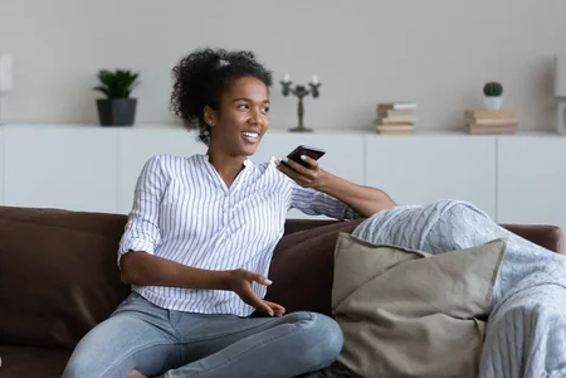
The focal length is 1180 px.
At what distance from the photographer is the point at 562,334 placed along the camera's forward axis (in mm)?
2614

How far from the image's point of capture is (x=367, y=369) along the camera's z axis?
2823 millimetres

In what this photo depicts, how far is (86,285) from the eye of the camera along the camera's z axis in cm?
321

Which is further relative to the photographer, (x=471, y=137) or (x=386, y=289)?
(x=471, y=137)

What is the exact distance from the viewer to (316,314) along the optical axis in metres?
2.84

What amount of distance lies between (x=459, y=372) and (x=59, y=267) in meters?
1.15

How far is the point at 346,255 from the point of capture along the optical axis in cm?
305

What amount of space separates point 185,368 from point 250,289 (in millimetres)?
246

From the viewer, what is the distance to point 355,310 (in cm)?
294

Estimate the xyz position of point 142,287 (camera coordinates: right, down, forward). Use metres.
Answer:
(-0.37, 0.26, 3.08)

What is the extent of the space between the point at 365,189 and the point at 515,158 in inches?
87.1

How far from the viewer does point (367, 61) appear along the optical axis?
19.1ft

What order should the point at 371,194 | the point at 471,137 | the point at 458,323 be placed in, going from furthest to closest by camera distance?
1. the point at 471,137
2. the point at 371,194
3. the point at 458,323

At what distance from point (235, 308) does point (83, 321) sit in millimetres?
429

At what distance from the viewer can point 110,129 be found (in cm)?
559

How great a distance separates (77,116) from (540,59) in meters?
2.33

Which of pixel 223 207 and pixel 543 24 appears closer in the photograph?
pixel 223 207

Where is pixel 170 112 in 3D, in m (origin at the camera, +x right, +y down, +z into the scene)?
(-0.57, -0.38, 5.92)

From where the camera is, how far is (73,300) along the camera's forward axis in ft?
10.5

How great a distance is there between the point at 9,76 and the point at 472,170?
2.34 meters

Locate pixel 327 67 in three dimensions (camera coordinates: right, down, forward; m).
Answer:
(0.22, -0.60, 5.85)

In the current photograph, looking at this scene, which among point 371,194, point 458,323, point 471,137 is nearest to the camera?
point 458,323

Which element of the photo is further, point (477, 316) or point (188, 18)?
point (188, 18)
